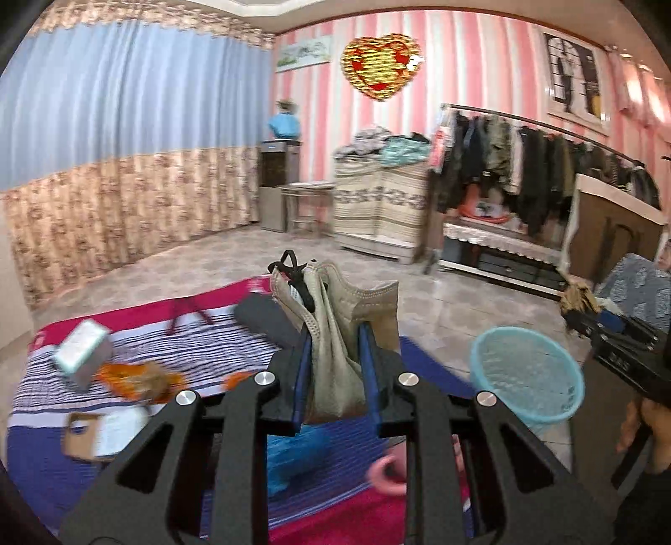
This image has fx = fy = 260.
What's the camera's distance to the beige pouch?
10.6 cm.

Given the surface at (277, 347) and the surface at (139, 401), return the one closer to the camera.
The surface at (139, 401).

